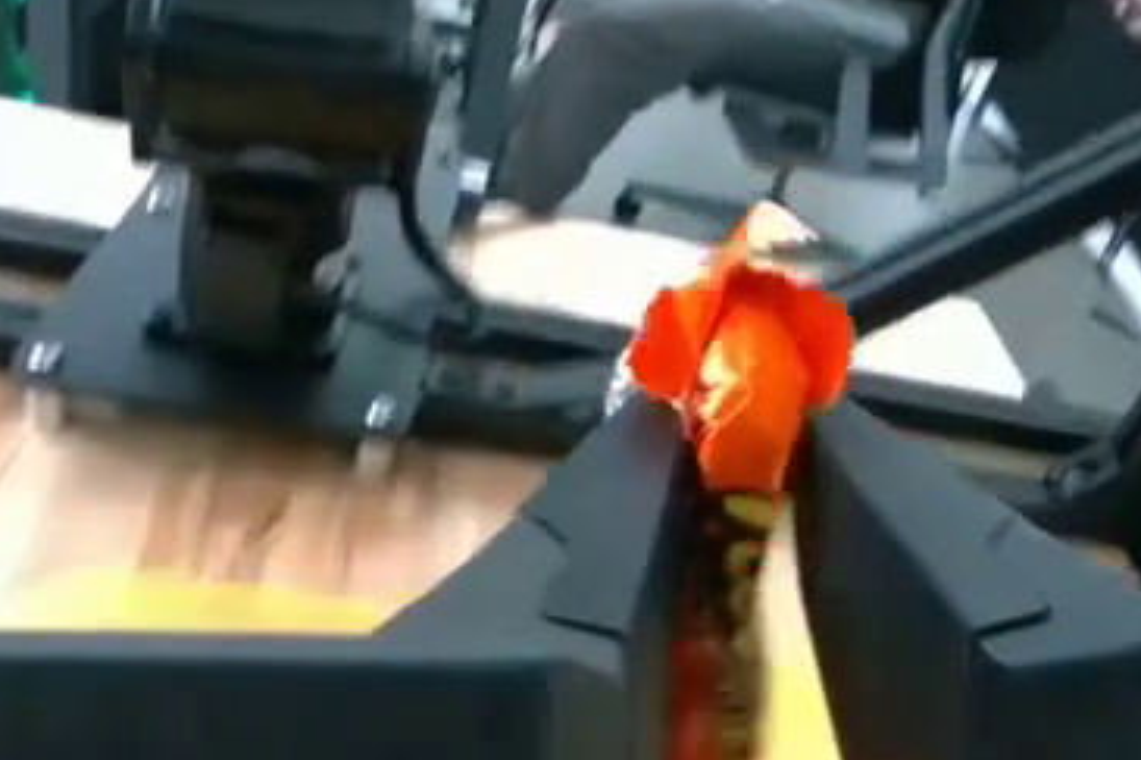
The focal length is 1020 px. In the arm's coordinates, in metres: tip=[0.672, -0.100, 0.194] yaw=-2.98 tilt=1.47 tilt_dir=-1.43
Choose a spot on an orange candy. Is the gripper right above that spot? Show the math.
Orange candy: pixel (736, 354)
Where the gripper would land: (747, 438)
Gap right in the image ≈ -0.006 m
Gap up in the image ≈ -0.012 m (as if seen from straight overhead; perspective puts the point's pixel above the landing spot)
Image right, in the arm's axes = (cos(yaw), sin(yaw)) = (cos(-2.98), sin(-2.98)) = (-0.987, -0.161)
Image up, in the arm's axes = (-sin(yaw), cos(yaw)) = (0.161, -0.987)
Move = gap right * image right + gap up * image up = -0.006 * (-0.987, -0.161) + (-0.012) * (0.161, -0.987) = (0.004, 0.013) m
Target = tip + move = (0.672, -0.100) + (0.004, 0.013) = (0.676, -0.087) m
Length of the move = sqrt(0.004^2 + 0.013^2) = 0.014 m
Lined up (within 0.02 m)? 0.014 < 0.02, so yes
